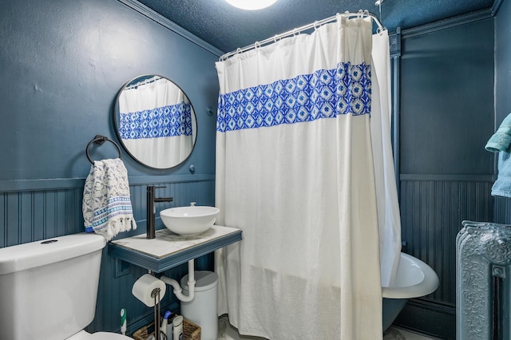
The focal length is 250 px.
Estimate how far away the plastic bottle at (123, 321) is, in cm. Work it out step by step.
Endpoints: (123, 308), (123, 334)
True size ≈ 15.9 cm
Size in the image = 334 - 308 = 26 px
Distance from the camera = focal length × true size / size in the image = 250 × 15.9 / 26 = 152.9 cm
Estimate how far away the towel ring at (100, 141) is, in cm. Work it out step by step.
Endpoints: (85, 150), (120, 150)
True size ≈ 21.9 cm
Size in the image = 120 - 85 = 35 px
Distance from the camera = focal length × true size / size in the image = 250 × 21.9 / 35 = 156.4 cm
